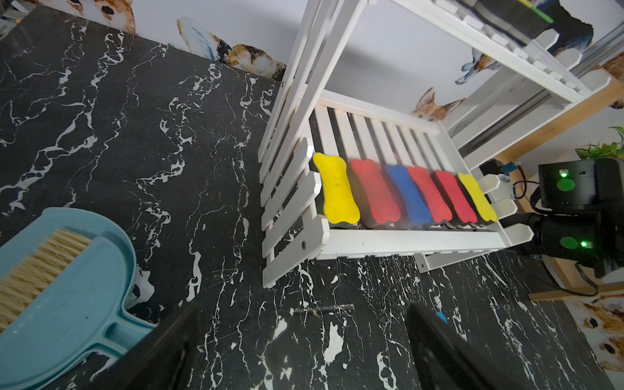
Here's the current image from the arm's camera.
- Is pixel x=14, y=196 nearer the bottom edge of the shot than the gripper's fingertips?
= no
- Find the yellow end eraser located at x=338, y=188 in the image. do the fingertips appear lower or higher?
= lower
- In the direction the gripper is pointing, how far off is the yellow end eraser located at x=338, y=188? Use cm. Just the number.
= 12.1
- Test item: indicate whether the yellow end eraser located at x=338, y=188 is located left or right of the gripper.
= right
